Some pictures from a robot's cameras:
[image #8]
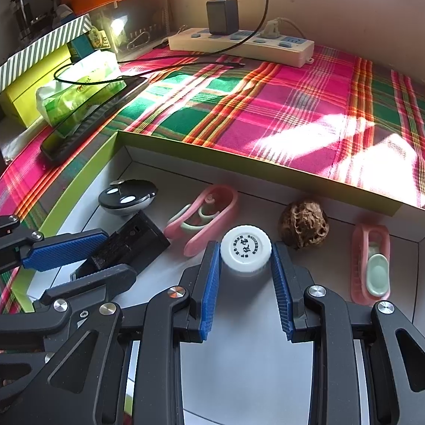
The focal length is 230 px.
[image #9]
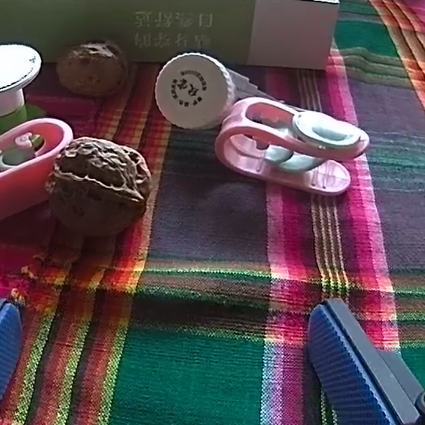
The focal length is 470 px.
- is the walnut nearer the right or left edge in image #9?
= left
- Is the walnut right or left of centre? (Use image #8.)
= right
